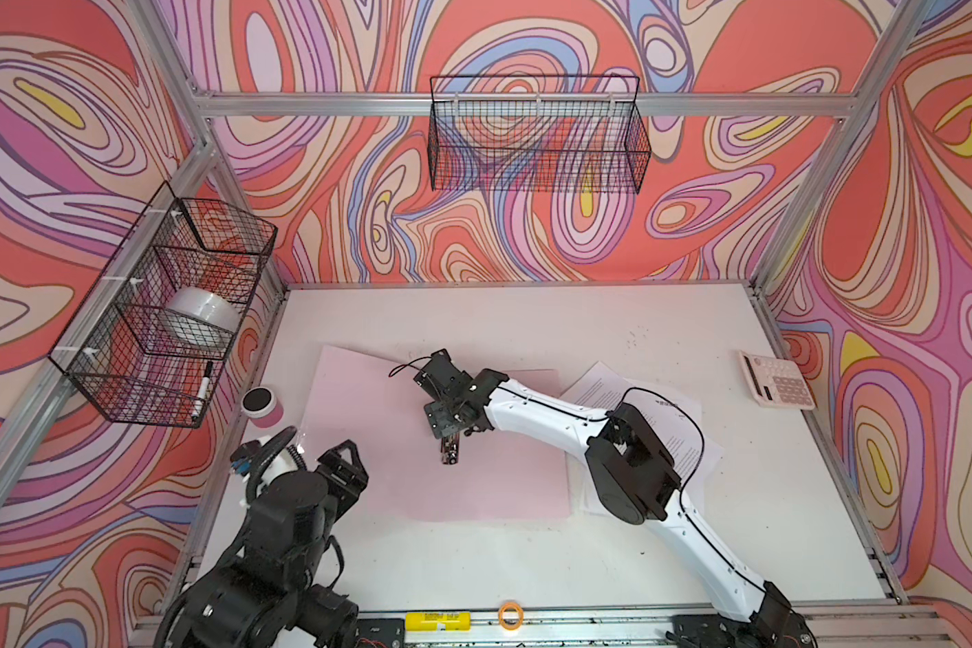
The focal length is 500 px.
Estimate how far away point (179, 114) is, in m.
0.902
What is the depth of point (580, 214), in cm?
114.4
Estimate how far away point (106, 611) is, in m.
0.706
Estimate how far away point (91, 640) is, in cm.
68.1
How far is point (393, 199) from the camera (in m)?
1.102
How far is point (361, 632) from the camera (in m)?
0.749
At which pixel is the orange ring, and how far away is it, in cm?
(514, 606), 77.8 cm
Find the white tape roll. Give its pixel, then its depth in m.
(202, 306), 0.734 m
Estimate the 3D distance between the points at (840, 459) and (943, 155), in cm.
56.8
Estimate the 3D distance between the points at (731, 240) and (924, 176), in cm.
42.0
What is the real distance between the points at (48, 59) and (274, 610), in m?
0.719
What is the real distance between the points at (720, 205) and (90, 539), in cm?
127.4
